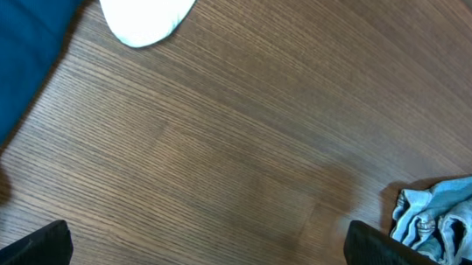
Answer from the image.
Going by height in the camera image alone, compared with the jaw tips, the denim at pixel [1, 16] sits higher.
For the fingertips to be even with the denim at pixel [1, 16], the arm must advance 10.4 cm.
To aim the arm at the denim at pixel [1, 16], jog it 12.0 cm to the left and 6.2 cm up.
